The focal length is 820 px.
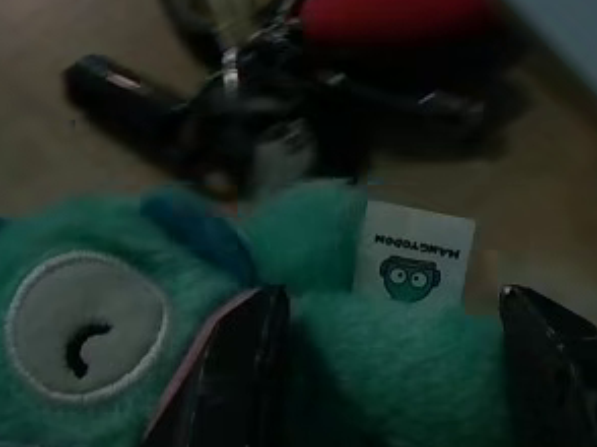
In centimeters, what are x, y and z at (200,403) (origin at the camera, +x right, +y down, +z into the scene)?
(-1.0, 1.8, 8.2)

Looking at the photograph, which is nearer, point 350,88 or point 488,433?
point 488,433

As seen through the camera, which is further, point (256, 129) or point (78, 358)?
point (256, 129)

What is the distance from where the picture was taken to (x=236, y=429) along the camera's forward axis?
7.9 centimetres

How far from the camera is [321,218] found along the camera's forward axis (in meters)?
0.134

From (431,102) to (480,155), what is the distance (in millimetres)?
16

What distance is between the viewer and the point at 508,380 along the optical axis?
0.107 m

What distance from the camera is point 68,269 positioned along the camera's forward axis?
12.1cm

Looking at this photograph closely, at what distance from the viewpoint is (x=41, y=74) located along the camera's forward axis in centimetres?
22.5

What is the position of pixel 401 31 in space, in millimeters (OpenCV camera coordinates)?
(22, -41, 179)

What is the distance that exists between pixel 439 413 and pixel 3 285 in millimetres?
65

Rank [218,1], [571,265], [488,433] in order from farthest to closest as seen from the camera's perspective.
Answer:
[218,1], [571,265], [488,433]

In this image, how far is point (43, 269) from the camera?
12.1 cm

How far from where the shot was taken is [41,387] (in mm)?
114

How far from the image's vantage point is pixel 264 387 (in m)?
0.087

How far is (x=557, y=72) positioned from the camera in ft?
0.590

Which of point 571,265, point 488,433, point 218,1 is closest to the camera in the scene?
point 488,433

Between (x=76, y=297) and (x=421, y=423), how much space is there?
5.2 centimetres

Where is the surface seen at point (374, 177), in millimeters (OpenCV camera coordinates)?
(17, -9, 179)

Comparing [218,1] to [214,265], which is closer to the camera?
[214,265]

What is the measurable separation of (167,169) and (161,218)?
7.2cm

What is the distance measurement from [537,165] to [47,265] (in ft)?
0.334
